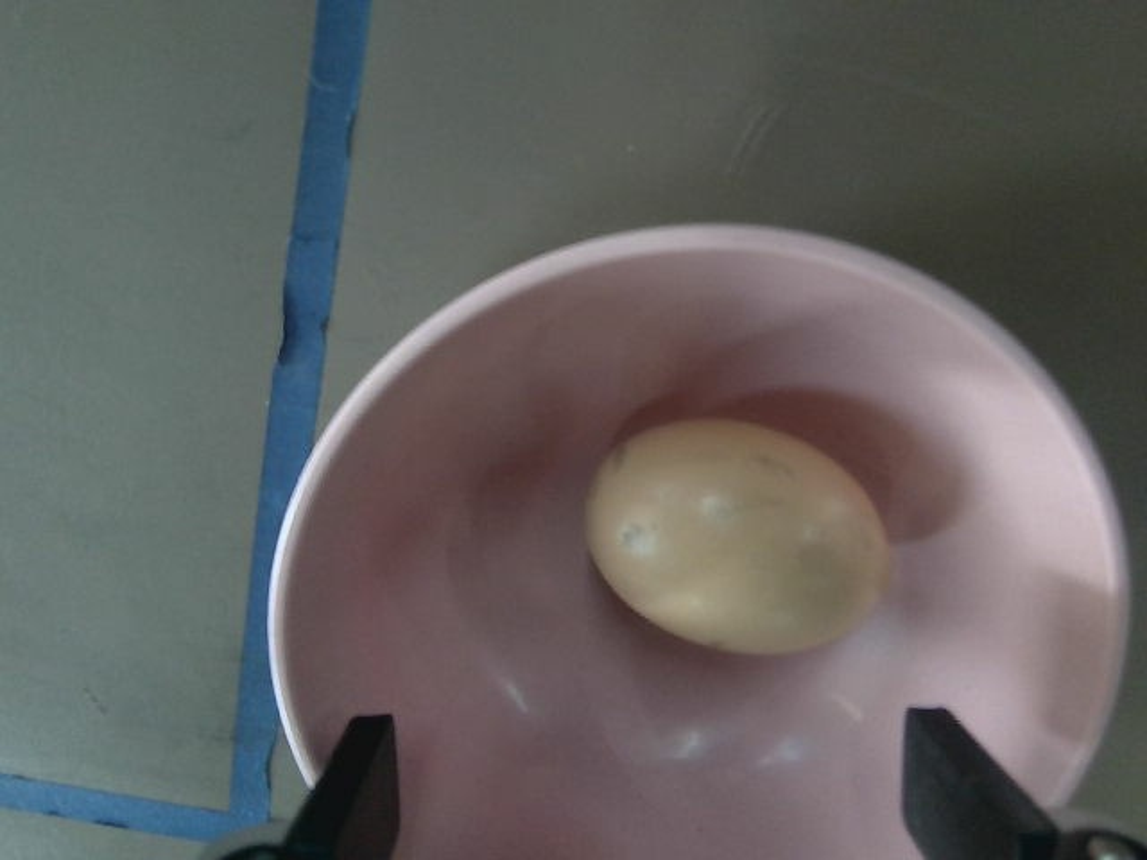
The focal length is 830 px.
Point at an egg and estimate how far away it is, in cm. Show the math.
Location: (735, 536)
Edges: (592, 489), (885, 586)
Size in the image = √((885 − 592)² + (586 − 489)²) = 309 px
Physical size ≈ 5.6 cm
Depth = focal length × physical size ÷ size in the image = 830 × 5.6 ÷ 309 = 15.0 cm
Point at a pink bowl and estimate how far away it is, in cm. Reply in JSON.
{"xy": [439, 601], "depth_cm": 16.8}
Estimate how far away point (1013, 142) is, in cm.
16.3
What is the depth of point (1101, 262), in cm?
16.8
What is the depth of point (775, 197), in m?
0.165
